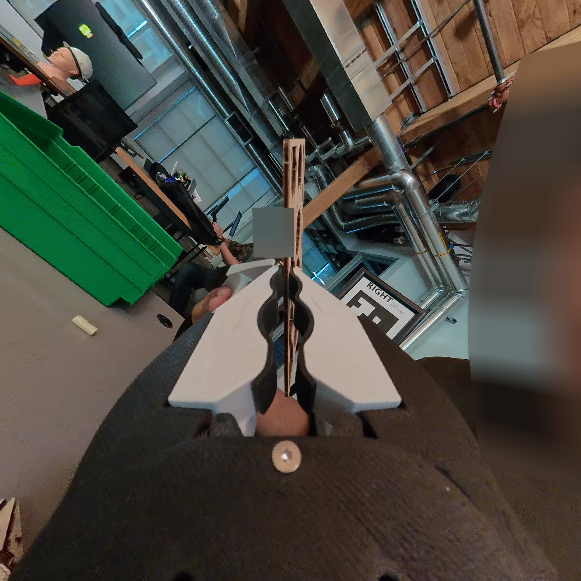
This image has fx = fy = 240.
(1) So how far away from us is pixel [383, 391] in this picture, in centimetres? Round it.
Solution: Approx. 7 centimetres
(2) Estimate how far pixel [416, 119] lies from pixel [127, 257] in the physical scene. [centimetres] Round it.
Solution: Approx. 343 centimetres
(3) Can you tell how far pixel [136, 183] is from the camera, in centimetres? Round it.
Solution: Approx. 150 centimetres
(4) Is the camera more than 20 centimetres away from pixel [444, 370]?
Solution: Yes
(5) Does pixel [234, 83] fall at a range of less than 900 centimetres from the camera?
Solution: Yes
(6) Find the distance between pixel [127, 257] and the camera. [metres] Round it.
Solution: Approx. 0.32 metres
